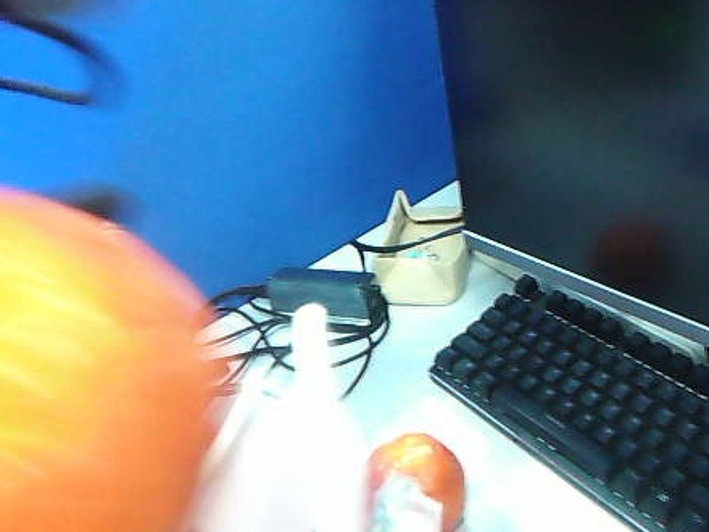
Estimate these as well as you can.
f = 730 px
Input: is there a dark monitor here
True or false?
Output: true
Input: So how far away from us is the power adapter at (x=324, y=287) in this picture, in cm?
Output: 72.9
Input: What's the z-distance of the blue partition at (x=290, y=37) from the camera, in cm?
Output: 71.2
Input: Need depth of the surface at (x=139, y=49) from the camera. Report lengths in cm.
Output: 63.8
Input: Locate a black keyboard and estimate the distance from the camera (cm).
Output: (x=659, y=442), 51.9 centimetres
